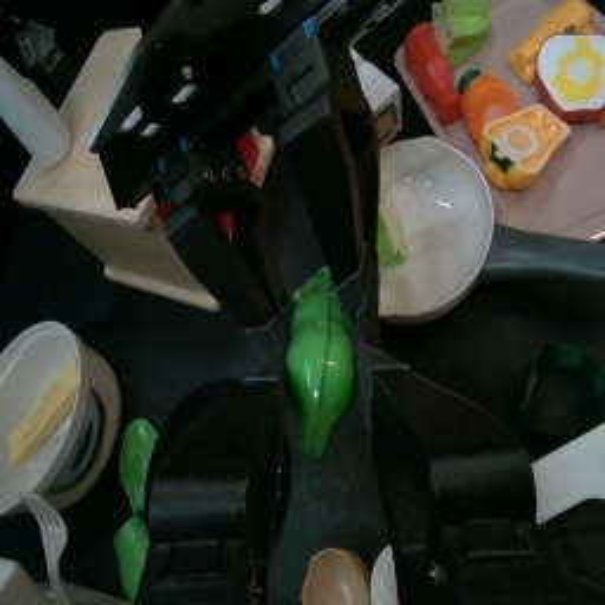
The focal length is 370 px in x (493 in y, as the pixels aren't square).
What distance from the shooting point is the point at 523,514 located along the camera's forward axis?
0.068m

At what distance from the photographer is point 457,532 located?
0.069 metres

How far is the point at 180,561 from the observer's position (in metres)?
0.069

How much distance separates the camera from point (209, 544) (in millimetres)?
70

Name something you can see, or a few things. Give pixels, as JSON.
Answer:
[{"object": "white bowl", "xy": [438, 225]}, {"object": "pod", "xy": [320, 374]}]

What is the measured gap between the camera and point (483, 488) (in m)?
0.069
